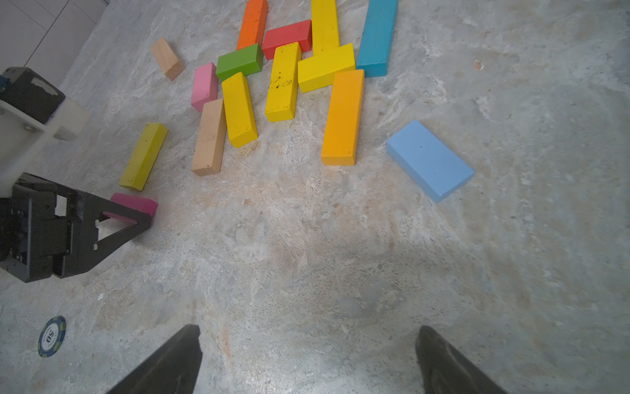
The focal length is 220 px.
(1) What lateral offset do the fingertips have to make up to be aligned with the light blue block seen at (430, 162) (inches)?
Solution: Right 3.7 in
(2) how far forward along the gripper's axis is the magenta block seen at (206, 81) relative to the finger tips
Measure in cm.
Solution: Approximately 27.4 cm
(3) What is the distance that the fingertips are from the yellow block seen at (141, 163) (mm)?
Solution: Approximately 306 mm
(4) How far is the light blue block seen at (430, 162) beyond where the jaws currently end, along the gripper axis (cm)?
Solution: Approximately 10.3 cm
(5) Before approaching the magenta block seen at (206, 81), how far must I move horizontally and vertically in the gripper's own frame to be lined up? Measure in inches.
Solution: Left 5.3 in; up 3.8 in
